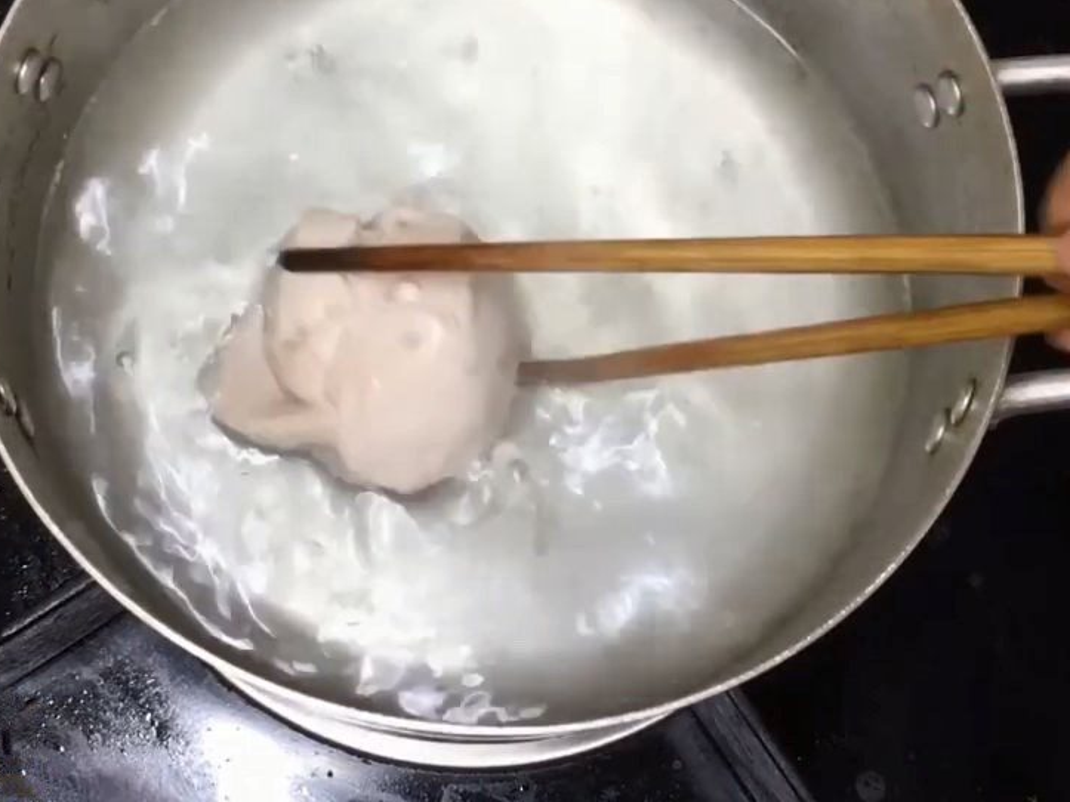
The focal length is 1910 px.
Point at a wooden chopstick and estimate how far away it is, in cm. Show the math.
Pixel: (697, 253)
Endpoints: (283, 259), (1052, 253)
Size in the image = sqrt((1052 - 283)^2 + (259 - 253)^2) = 769 px
Physical size ≈ 17.0 cm
Distance = focal length * physical size / size in the image = 1910 * 17.0 / 769 = 42.2 cm
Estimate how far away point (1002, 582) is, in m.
0.525
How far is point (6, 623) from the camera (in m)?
0.510
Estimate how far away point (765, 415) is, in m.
0.545
